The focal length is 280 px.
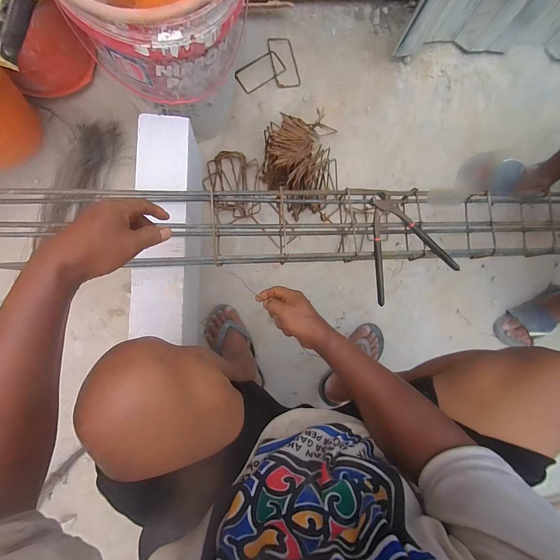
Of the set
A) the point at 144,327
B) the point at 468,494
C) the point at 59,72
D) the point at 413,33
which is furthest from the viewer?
the point at 413,33

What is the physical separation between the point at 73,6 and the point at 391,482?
29.77 inches

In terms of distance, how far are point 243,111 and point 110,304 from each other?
2.272 ft

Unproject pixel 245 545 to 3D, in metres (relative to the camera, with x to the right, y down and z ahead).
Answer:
(-0.031, 0.239, 0.249)

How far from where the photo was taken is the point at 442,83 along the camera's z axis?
970 mm

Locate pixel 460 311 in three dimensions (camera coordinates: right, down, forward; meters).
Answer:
(0.581, 0.101, 0.890)

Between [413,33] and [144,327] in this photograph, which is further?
[413,33]

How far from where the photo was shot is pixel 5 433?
0.211 metres

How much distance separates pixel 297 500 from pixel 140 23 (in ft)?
2.237

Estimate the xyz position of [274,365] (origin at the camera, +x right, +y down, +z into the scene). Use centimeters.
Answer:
(-1.6, 25.2, 81.5)

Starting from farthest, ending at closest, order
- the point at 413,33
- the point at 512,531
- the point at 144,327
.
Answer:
the point at 413,33 → the point at 144,327 → the point at 512,531

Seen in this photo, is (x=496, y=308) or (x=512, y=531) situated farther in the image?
(x=496, y=308)

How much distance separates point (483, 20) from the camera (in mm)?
916

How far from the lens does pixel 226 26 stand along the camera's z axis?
477 mm

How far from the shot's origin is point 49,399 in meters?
0.259

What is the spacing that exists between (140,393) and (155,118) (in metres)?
0.565

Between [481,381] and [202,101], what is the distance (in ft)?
2.638

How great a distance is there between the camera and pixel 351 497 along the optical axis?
0.287m

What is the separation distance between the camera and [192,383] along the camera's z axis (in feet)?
1.004

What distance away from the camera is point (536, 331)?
88.8cm

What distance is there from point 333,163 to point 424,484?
694 millimetres

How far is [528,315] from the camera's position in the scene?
0.901m

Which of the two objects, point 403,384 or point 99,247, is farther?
point 403,384
